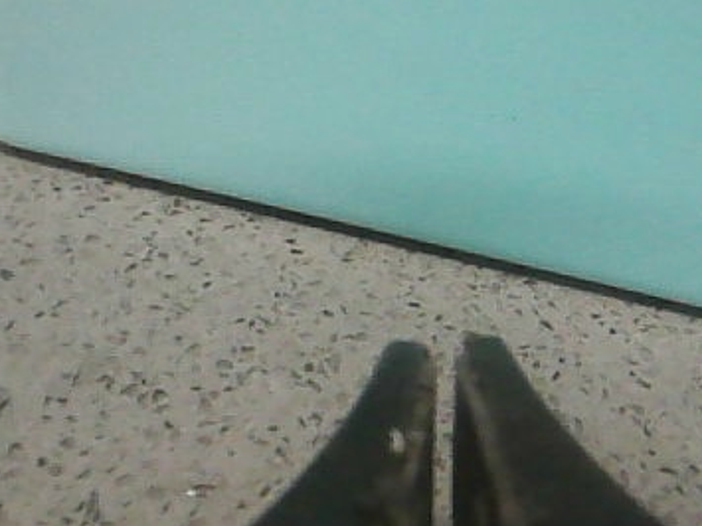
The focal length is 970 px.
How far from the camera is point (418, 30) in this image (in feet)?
0.555

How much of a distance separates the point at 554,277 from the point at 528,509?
13.8 cm

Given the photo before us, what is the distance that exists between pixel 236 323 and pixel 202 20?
0.056 meters

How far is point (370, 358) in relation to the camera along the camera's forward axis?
185 mm

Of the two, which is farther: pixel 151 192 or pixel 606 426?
pixel 151 192

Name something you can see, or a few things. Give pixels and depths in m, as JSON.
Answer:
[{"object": "blue box", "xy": [463, 42], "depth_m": 0.169}]

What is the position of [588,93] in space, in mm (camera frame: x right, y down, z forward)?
(43, -30, 171)

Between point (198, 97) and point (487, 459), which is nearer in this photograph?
point (487, 459)

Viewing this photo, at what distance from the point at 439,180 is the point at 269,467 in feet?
0.210

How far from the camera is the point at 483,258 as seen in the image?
0.210 m

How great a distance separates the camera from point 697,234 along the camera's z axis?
188 mm

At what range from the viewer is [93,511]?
0.507 ft

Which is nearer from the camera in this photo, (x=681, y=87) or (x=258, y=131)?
(x=681, y=87)

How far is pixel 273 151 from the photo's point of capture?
0.195m

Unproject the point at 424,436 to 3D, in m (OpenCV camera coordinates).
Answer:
(0.007, 0.016, 0.090)

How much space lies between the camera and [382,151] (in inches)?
7.44

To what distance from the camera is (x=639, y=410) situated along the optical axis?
0.605ft

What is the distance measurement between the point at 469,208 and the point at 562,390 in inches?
1.57
